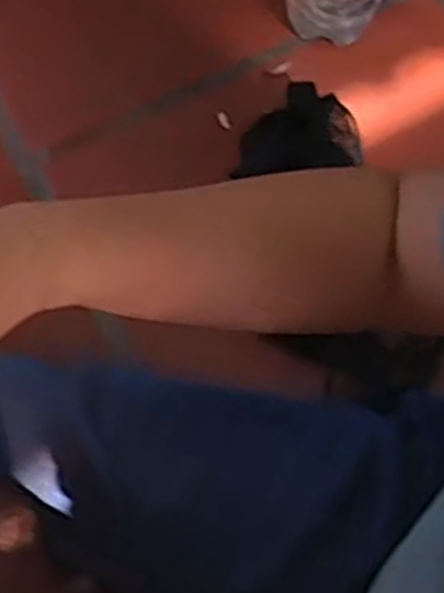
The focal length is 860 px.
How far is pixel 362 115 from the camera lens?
0.887 meters

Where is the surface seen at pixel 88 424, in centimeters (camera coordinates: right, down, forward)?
(-8.1, 7.6, 53.5)

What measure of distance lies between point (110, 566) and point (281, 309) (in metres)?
0.240

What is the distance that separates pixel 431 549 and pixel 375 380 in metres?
0.262

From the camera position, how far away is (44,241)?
32.1 cm

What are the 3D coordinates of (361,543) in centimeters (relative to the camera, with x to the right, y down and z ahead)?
(7.9, 13.7, 50.8)

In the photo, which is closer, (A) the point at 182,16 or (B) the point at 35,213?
(B) the point at 35,213

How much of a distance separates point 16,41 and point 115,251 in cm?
70.3

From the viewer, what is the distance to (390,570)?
1.620 feet

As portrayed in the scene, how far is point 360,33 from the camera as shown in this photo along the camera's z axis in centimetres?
92.5

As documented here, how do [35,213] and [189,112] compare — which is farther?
[189,112]

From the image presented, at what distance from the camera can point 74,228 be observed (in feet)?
1.101

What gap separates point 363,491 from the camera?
515mm

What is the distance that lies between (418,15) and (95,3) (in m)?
0.370

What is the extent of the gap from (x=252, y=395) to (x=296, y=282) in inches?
8.20

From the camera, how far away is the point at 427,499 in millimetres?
508

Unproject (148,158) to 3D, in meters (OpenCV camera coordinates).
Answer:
(-0.074, -0.140, 0.855)

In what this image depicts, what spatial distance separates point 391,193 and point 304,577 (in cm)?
23.6

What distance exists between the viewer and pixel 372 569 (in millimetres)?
504

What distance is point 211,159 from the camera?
0.865 meters
